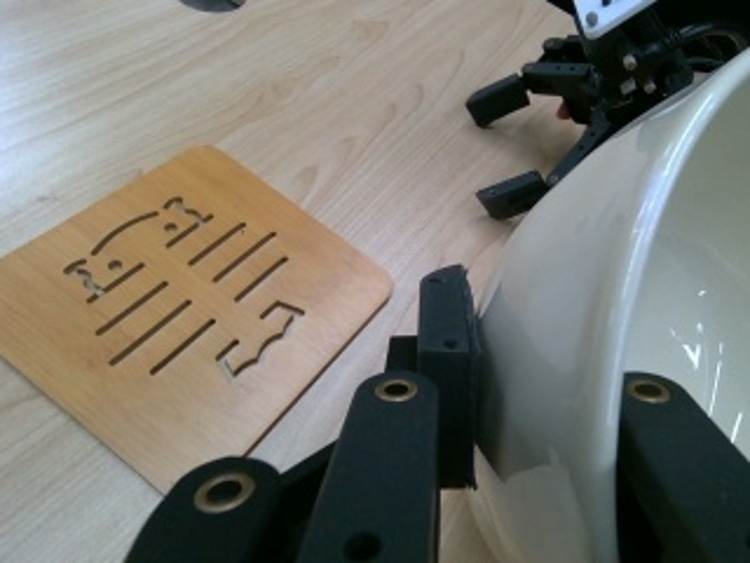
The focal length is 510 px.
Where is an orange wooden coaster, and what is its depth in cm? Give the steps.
Pixel: (176, 308)
Endpoints: (70, 411), (265, 186)
Apparent size = √((265 − 70)² + (411 − 186)²) = 298 px
Actual size ≈ 13.9 cm
Depth = focal length × actual size / apparent size = 510 × 13.9 / 298 = 23.8 cm
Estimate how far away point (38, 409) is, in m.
0.198
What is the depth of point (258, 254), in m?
0.257
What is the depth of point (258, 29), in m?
0.357
